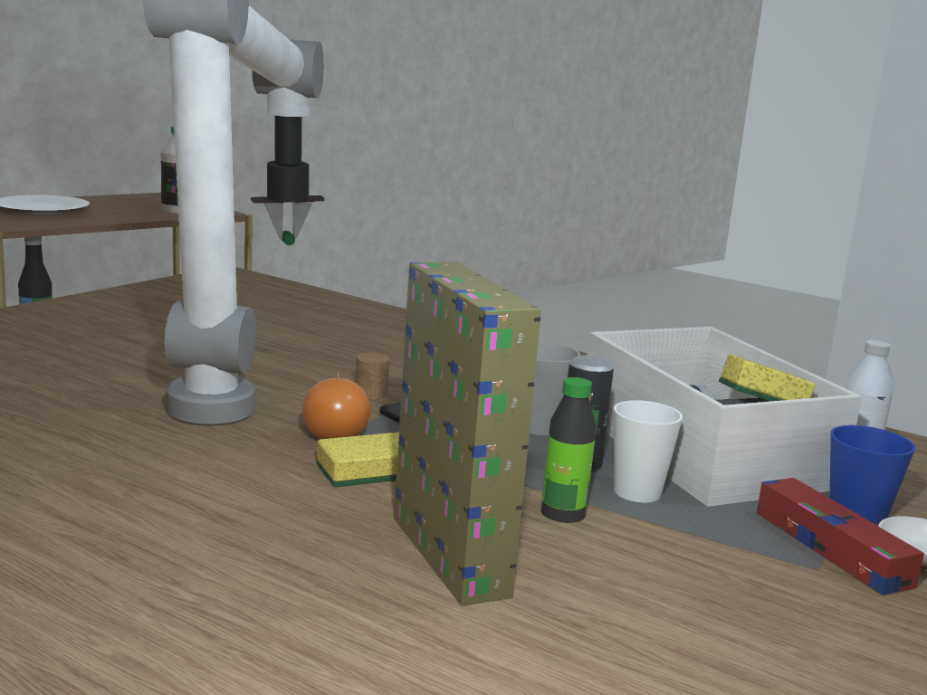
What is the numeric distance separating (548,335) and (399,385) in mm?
2910

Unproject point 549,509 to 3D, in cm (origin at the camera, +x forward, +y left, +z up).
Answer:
(113.4, -9.3, -17.6)

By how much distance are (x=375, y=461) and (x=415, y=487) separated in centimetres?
15.1

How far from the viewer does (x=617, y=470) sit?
1.197 meters

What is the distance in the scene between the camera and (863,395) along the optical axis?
1.339 m

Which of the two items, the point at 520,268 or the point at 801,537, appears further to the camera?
the point at 520,268

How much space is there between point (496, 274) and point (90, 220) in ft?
10.117

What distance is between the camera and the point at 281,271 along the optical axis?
4.135 metres

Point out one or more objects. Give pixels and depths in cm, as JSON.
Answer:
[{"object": "box", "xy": [841, 536], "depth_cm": 107.0}]

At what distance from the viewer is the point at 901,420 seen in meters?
2.380

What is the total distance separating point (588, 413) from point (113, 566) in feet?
1.623

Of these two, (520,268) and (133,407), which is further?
(520,268)

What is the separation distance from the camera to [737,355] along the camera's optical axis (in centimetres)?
144.0

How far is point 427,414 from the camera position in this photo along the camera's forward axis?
39.46 inches

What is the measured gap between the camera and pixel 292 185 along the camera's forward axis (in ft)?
5.430

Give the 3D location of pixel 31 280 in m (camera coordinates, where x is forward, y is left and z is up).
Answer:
(1.982, 0.817, 0.127)

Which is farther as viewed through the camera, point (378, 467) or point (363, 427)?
point (363, 427)

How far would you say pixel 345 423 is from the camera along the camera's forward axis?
49.62 inches
